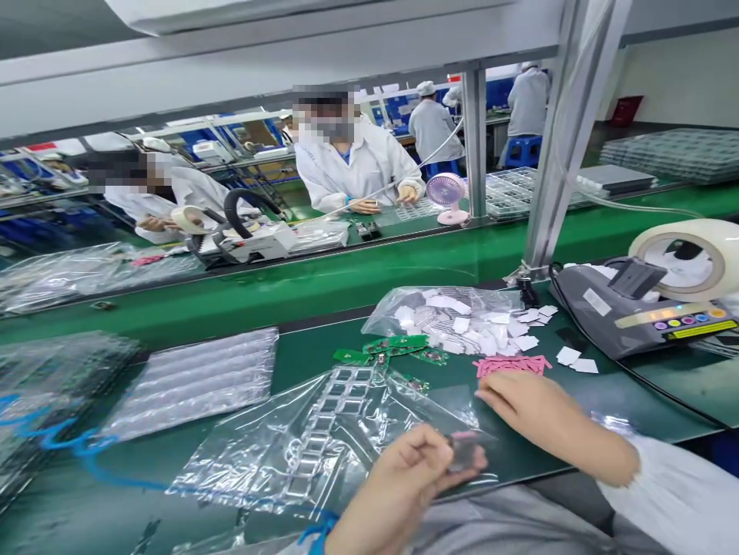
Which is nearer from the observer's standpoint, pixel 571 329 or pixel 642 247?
pixel 642 247

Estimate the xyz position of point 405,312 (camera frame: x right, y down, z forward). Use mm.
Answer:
(73, 95, 495)

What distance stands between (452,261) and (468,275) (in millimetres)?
118

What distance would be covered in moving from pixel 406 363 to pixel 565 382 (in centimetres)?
25.3

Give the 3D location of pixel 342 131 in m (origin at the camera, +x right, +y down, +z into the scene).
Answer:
(-0.090, -0.705, 0.944)

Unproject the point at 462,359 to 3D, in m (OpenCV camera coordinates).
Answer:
(0.154, 0.184, 0.383)

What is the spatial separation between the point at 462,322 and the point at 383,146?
3.259ft

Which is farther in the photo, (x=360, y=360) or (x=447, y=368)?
(x=360, y=360)

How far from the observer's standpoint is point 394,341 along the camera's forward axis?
0.452 meters

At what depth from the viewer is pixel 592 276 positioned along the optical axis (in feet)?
0.954

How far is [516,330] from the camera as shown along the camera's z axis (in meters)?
0.377

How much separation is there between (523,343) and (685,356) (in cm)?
24.2

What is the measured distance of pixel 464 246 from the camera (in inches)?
32.34

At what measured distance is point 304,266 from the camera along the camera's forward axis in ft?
3.070

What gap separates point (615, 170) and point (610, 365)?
0.960m

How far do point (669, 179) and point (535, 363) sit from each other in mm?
1125

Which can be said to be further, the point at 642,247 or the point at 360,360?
the point at 360,360

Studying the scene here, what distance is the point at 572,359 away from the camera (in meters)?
0.312

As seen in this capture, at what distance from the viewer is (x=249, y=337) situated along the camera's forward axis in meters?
0.572

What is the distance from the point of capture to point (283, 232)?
890 millimetres

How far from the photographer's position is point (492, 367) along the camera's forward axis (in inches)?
13.58
